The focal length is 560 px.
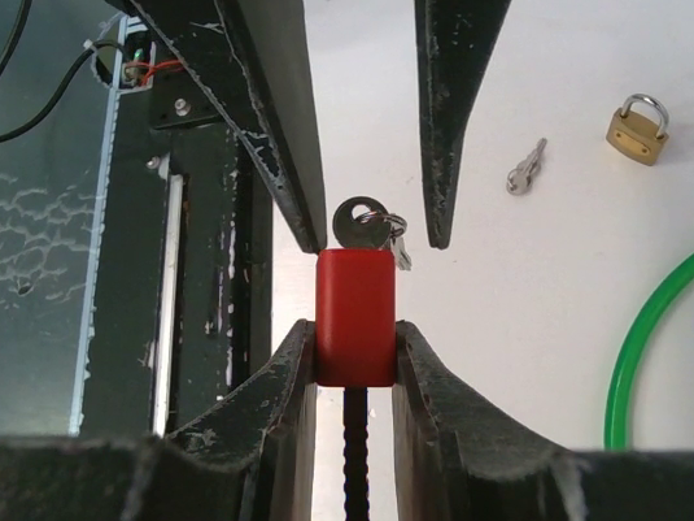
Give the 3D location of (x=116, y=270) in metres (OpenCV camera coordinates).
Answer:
(-0.184, 0.009, 0.451)

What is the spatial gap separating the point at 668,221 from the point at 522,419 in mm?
161

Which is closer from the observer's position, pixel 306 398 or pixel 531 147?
pixel 306 398

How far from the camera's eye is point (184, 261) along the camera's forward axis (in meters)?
0.442

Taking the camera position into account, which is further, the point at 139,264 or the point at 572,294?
the point at 139,264

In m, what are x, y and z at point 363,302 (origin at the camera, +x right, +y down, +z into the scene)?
(0.004, 0.009, 0.123)

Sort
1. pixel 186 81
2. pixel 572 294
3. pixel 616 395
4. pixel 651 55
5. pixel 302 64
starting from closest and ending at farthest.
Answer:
pixel 302 64
pixel 616 395
pixel 572 294
pixel 651 55
pixel 186 81

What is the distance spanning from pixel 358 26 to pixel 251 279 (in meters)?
0.234

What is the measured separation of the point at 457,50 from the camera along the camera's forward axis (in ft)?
0.319

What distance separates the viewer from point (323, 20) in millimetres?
490

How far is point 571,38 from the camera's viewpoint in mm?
422

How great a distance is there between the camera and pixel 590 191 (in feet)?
1.244

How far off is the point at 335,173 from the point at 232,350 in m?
0.154

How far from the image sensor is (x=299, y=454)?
0.313ft

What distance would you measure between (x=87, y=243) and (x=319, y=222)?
38.9 centimetres

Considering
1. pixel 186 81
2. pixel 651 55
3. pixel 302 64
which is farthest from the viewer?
pixel 186 81

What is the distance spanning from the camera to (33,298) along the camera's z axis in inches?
18.27

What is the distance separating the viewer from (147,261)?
446 mm

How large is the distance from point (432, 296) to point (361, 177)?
0.110m

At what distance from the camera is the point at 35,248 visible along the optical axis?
0.480 m

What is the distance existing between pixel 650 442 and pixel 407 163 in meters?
0.246

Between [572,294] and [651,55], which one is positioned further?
[651,55]

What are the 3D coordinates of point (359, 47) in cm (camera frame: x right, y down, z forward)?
(1.1, -17.8, 47.0)
